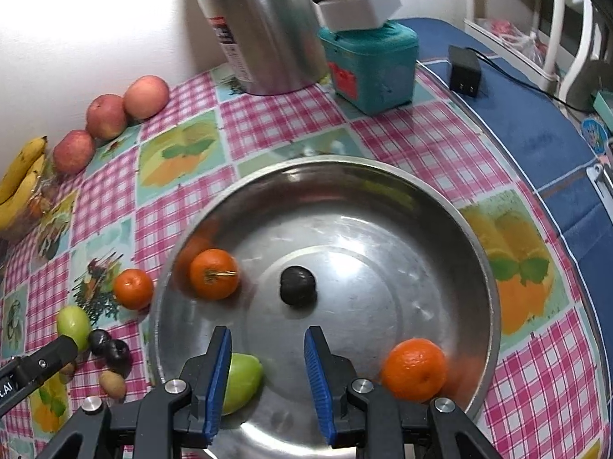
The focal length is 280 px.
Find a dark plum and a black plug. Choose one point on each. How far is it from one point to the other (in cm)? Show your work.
Dark plum: at (297, 286), depth ≈ 17.9 cm
Black plug: at (464, 71), depth ≈ 19.0 cm
Difference across the image ≈ 29.6 cm
Depth difference = 19.0 − 17.9 = 1.1 cm
Straight-line distance = √(difference across the image² + depth difference²) = √(29.6² + 1.1²) = 29.6 cm
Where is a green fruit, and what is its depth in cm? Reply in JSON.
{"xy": [241, 381], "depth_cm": 15.9}
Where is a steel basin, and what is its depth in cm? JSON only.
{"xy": [471, 241], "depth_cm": 14.1}
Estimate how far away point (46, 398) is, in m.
0.24
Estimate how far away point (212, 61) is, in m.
0.36
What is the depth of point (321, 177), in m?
0.20
